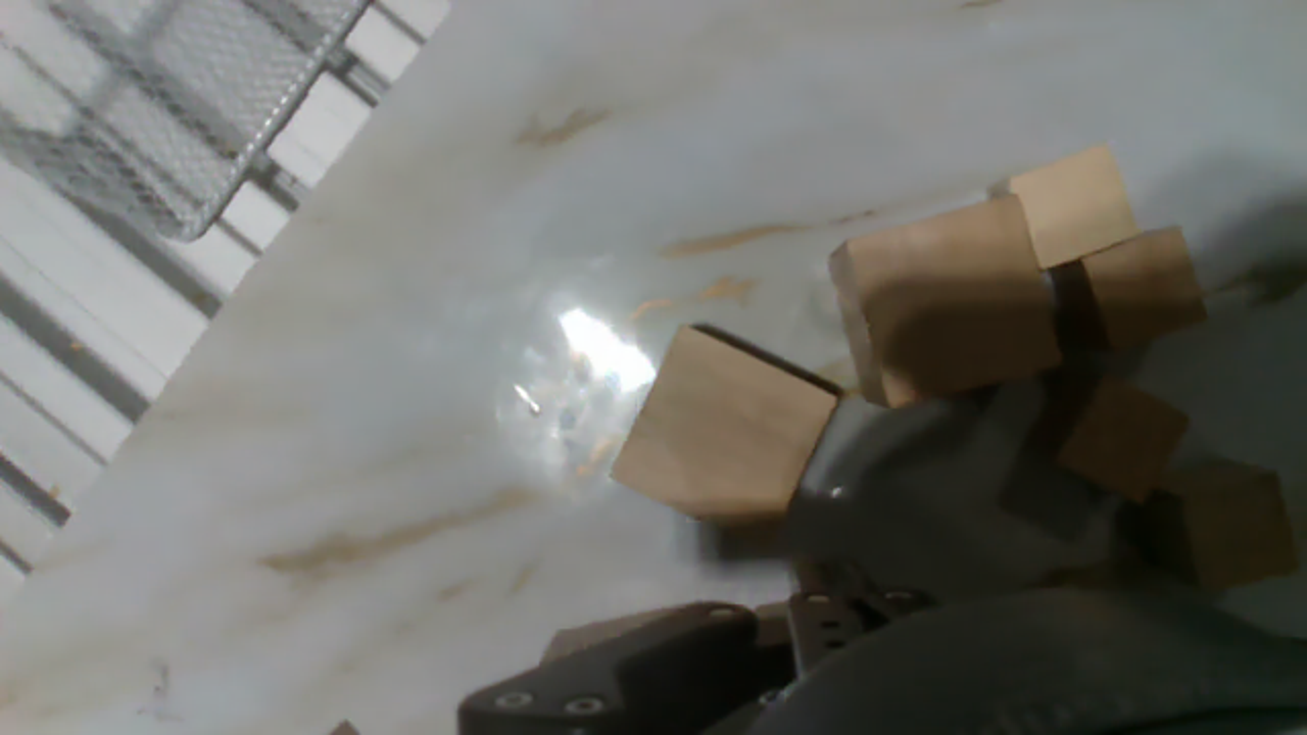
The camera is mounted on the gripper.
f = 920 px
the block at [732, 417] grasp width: 49 mm
